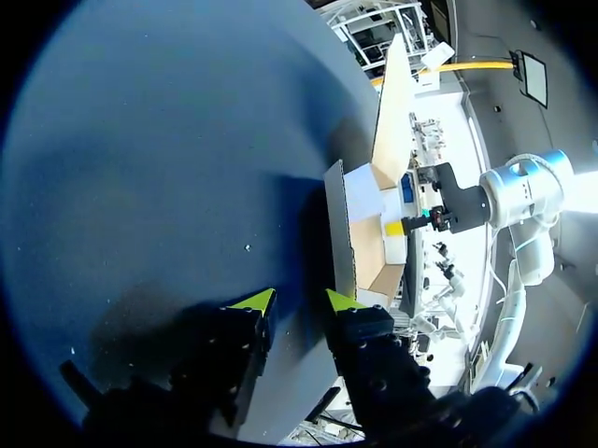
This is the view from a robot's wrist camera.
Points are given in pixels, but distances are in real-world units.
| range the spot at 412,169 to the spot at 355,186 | 448 centimeters. |
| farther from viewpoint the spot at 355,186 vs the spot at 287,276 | The spot at 355,186. |
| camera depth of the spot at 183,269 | 7 centimeters. |
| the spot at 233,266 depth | 9 centimeters. |
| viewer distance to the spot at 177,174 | 7 centimeters. |
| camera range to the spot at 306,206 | 15 centimeters. |
